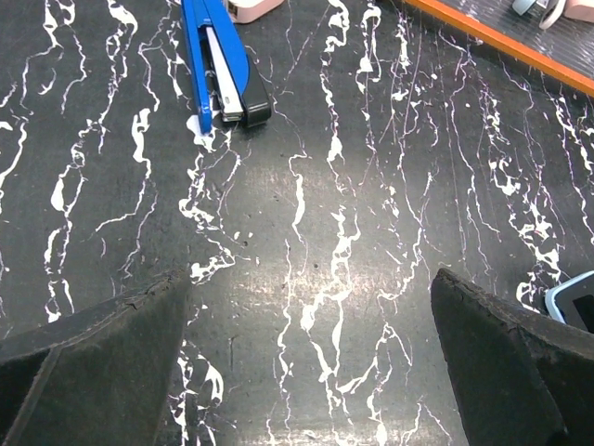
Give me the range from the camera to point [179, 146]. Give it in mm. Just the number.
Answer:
361
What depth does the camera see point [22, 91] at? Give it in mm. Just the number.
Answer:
351
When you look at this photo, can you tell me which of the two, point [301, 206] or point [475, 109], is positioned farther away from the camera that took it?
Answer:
point [475, 109]
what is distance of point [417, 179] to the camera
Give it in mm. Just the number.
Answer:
394
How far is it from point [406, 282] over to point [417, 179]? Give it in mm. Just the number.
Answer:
105
